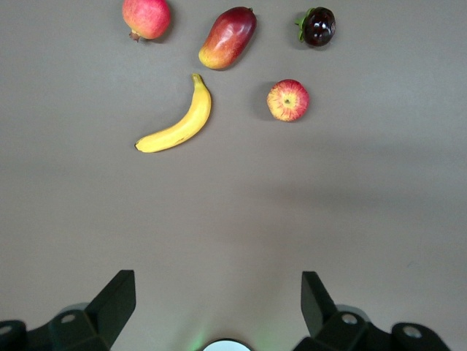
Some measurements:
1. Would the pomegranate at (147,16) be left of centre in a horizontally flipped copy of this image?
no
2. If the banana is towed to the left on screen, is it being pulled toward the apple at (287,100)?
no
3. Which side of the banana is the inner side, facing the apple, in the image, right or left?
right
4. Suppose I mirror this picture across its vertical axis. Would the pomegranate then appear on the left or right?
right
